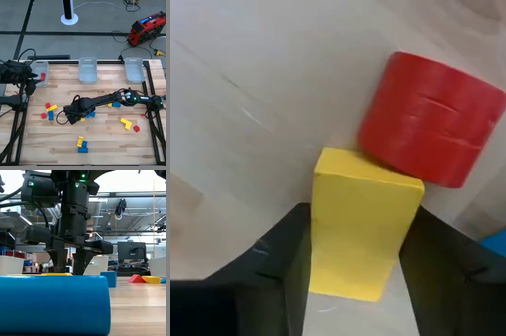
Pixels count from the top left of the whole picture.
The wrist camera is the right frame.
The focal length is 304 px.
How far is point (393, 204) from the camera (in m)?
0.085
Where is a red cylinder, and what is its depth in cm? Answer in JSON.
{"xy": [435, 118], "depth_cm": 7.8}
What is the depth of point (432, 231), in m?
0.081
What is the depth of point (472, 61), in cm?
9.0
